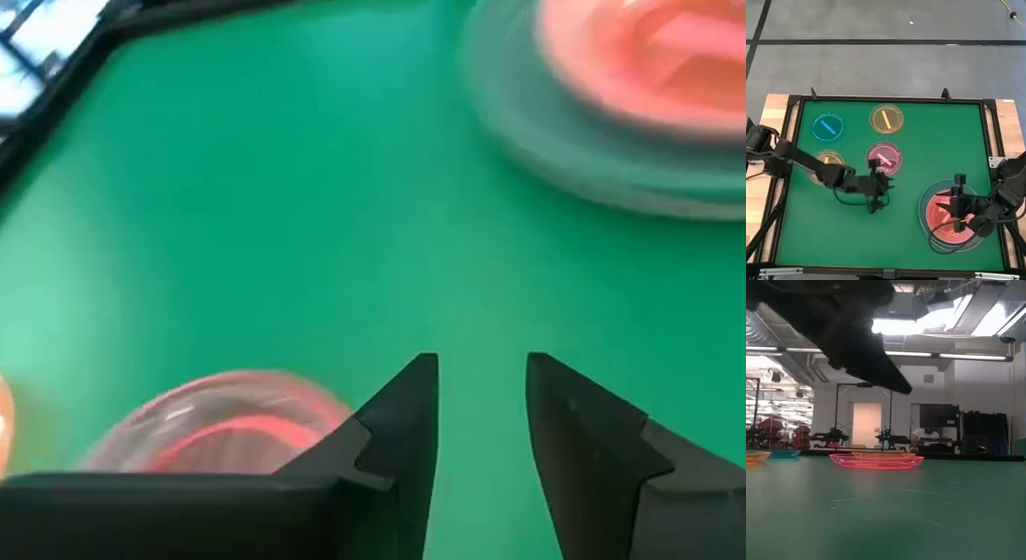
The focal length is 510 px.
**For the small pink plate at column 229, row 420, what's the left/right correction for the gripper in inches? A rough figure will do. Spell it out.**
left four inches

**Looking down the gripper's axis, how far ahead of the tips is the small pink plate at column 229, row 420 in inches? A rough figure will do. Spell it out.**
four inches

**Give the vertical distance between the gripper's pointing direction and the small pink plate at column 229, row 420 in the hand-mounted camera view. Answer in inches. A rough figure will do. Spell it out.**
down three inches

